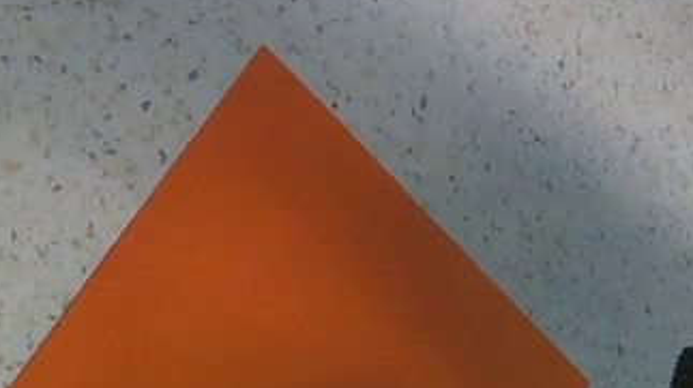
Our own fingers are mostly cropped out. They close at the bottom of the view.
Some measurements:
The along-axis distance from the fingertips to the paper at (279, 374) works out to 11.5 centimeters.
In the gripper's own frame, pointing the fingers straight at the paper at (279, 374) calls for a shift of 0.3 centimeters to the right and 12.2 centimeters down.
